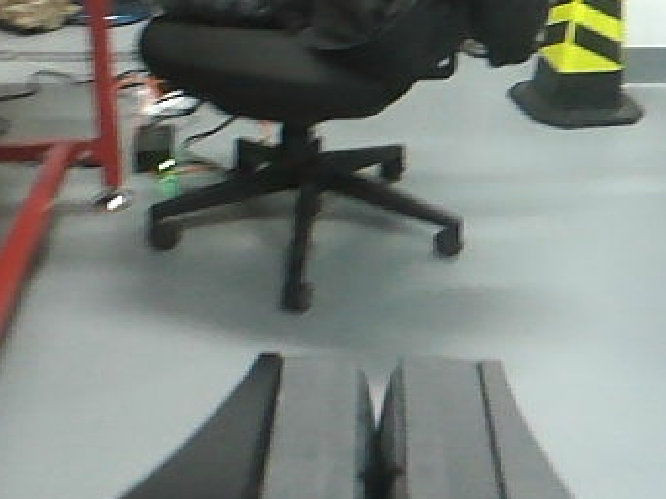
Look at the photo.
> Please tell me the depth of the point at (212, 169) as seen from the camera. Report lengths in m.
Somewhere near 2.200 m.
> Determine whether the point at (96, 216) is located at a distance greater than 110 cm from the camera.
yes
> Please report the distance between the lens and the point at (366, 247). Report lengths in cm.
Around 195.6 cm.
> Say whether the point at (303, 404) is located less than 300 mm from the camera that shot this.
yes
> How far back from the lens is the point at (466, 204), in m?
It's 2.141 m away.
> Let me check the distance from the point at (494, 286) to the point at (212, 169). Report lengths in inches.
My estimate is 29.0 in.
